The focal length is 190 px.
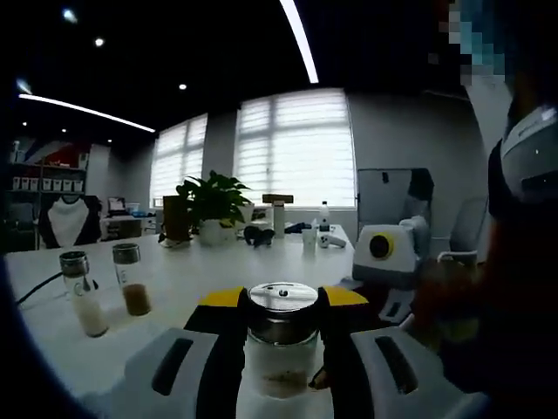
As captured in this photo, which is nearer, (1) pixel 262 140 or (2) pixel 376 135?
(2) pixel 376 135

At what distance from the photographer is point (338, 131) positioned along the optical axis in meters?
2.211

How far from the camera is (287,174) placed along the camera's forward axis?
7.920 feet

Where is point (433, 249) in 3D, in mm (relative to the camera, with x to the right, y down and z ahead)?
(1762, 492, 1601)

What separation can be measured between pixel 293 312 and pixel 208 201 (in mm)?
826

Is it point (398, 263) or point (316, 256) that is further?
point (316, 256)

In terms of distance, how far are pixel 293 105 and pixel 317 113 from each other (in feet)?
1.310

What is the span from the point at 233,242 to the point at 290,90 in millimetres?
2488

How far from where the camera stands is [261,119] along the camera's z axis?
99.82 inches

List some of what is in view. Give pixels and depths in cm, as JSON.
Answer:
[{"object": "shiny metal cap", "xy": [282, 339], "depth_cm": 8.2}]

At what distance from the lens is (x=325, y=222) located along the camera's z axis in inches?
42.62

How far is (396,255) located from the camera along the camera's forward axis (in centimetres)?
15.2

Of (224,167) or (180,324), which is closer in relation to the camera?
(180,324)

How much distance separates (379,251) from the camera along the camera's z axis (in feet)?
0.540

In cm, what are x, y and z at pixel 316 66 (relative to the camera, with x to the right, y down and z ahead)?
(37.7, -165.3, 167.1)

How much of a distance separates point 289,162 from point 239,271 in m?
2.071

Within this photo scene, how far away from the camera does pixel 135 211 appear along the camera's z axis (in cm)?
254.3

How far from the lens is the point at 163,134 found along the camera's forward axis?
3.212 meters
